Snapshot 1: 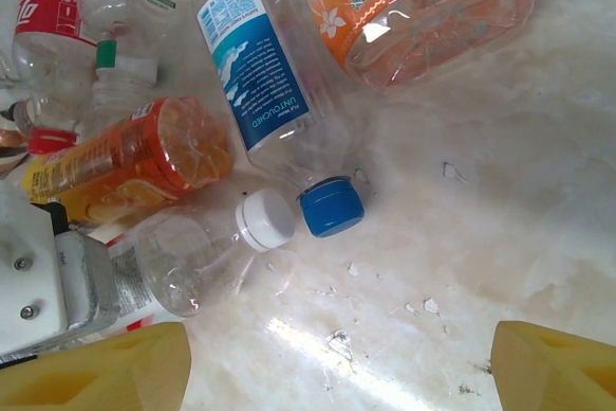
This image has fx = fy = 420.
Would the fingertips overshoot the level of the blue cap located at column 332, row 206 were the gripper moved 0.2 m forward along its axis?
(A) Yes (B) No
A
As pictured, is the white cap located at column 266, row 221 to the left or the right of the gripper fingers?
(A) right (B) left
B
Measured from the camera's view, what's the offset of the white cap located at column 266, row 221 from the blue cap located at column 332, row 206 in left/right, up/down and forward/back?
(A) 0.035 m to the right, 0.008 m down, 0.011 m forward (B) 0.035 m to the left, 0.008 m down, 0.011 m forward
B
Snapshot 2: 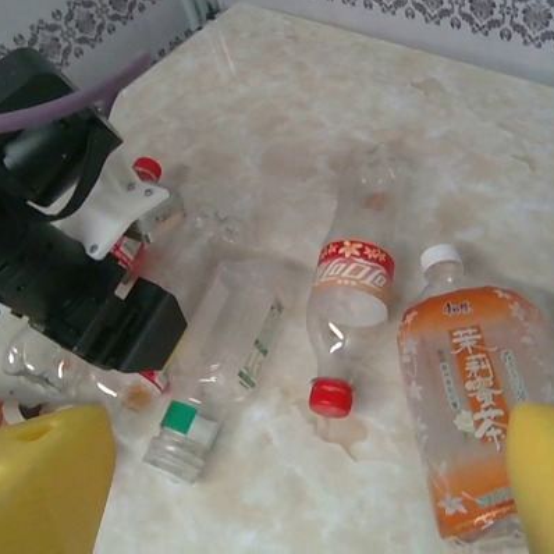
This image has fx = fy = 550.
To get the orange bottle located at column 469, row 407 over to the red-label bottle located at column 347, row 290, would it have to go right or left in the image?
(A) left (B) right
A
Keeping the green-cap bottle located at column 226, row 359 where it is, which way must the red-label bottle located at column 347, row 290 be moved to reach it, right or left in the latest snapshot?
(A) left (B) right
A
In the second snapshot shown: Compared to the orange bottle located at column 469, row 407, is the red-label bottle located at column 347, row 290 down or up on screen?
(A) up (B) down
A
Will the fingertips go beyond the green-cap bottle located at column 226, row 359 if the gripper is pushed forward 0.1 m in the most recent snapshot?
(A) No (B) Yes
A
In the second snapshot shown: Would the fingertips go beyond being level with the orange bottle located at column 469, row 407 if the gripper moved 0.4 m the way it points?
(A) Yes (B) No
A
